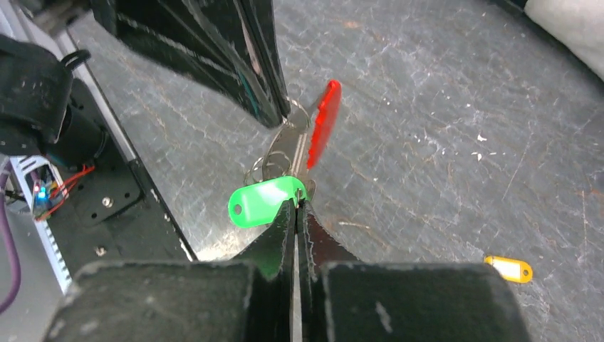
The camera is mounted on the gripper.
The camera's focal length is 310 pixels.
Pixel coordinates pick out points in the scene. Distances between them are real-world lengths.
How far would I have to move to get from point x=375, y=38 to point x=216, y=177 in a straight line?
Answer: Roughly 11.2 in.
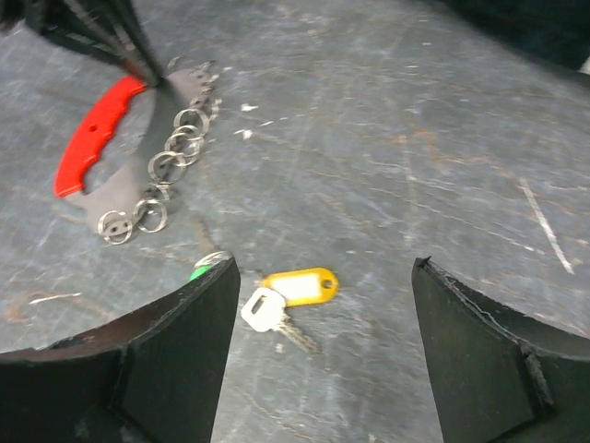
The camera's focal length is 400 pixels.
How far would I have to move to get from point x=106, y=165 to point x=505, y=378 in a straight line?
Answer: Roughly 12.3 in.
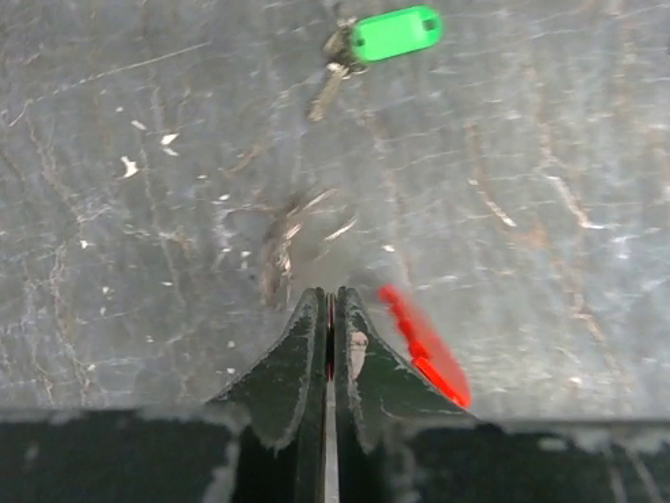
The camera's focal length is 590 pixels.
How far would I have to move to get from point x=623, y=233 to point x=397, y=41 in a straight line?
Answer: Roughly 6.1 in.
